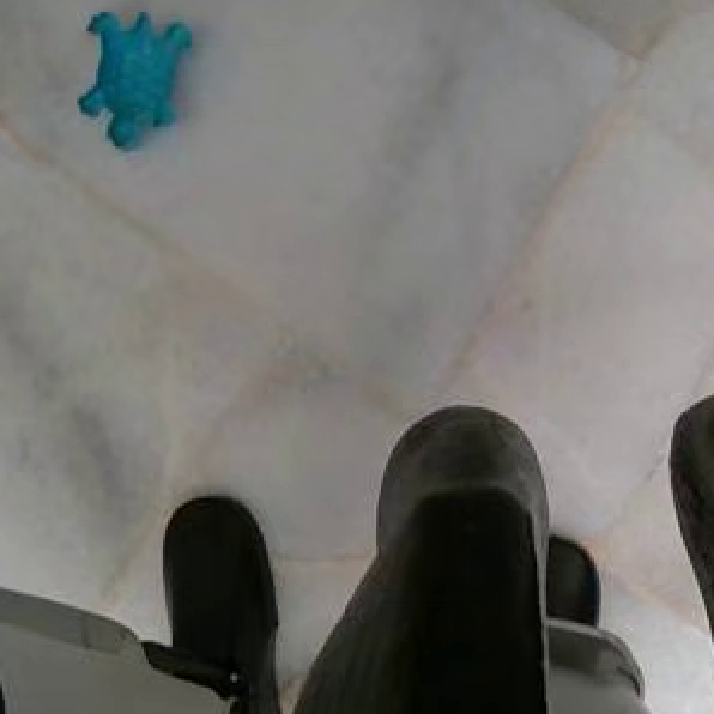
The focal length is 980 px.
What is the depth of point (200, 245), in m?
0.673
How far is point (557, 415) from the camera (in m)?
0.658
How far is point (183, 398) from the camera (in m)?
0.671
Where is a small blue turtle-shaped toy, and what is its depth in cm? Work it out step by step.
Location: (140, 61)
Edge pixels: (125, 150), (142, 12)
Span in the image = sqrt((142 - 125)^2 + (150 - 12)^2) = 139 px
Physical span: about 9.4 cm
Depth = focal length * physical span / span in the image = 980 * 9.4 / 139 = 66.3 cm
